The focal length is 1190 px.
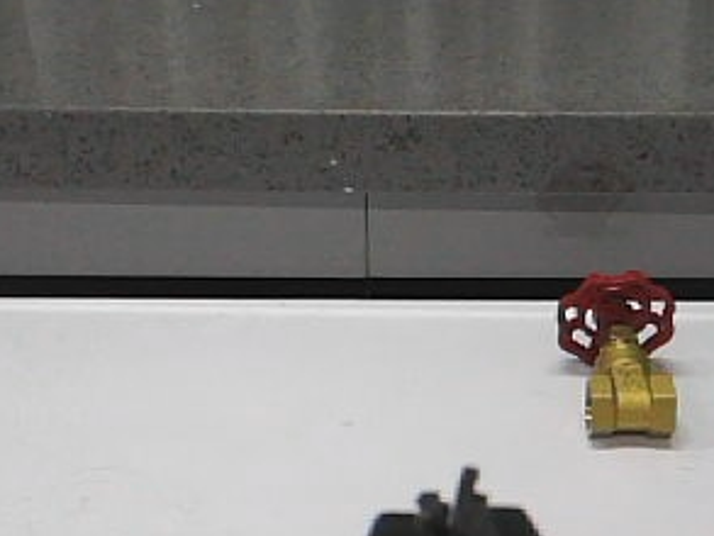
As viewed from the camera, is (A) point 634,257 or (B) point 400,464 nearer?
(B) point 400,464

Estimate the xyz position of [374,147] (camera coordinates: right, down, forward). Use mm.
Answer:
(8, -56, 555)

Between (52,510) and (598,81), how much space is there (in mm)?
322

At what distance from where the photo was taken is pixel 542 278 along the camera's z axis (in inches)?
23.26

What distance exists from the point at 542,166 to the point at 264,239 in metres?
0.141

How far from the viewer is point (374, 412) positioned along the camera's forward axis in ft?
1.632

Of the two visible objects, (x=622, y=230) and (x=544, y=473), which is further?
(x=622, y=230)

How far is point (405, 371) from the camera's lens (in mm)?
528

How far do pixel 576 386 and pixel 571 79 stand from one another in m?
0.165

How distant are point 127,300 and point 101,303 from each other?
13 mm

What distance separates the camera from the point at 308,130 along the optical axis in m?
0.553

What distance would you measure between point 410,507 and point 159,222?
21.7cm

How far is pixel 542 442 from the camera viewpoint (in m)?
0.471

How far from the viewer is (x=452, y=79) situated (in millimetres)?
591

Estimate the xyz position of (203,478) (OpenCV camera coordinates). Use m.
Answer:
(-0.058, 0.081, 0.459)

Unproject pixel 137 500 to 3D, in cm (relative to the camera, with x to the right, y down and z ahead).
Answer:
(-8.1, 8.6, 44.8)

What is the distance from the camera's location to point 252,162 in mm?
564

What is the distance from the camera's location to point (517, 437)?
0.476 metres

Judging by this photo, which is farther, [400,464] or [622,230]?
[622,230]

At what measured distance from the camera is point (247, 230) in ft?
1.936

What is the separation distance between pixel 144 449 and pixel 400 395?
108 millimetres
